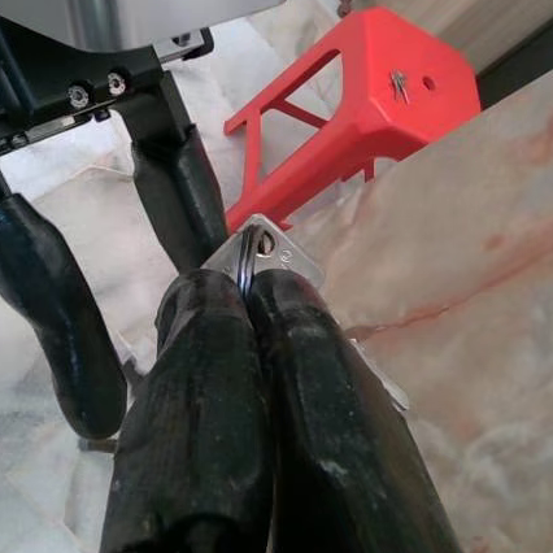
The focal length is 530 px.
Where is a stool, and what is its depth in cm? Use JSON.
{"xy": [408, 94], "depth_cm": 81.8}
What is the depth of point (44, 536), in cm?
74.6
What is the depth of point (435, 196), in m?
0.386
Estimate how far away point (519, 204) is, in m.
0.324
